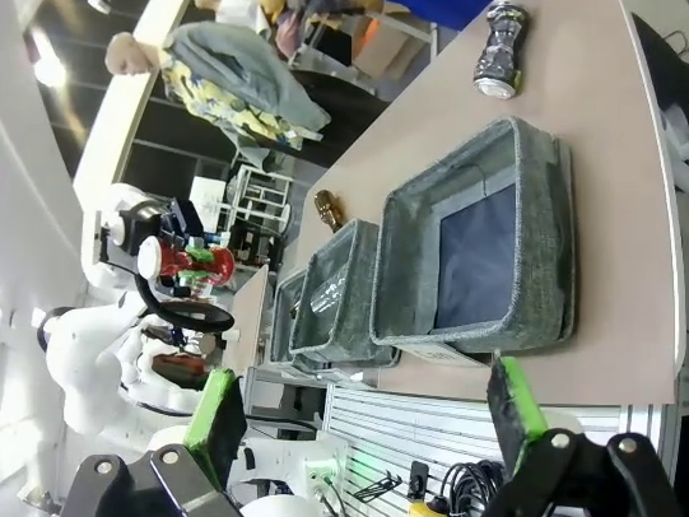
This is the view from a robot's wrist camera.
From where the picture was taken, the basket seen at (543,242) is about 40.2 centimetres away.
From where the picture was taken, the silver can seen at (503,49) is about 53.6 centimetres away.
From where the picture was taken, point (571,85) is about 45.8 centimetres away.
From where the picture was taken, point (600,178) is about 40.2 centimetres away.
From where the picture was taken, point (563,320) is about 40.4 centimetres away.
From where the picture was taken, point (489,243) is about 54.3 centimetres away.
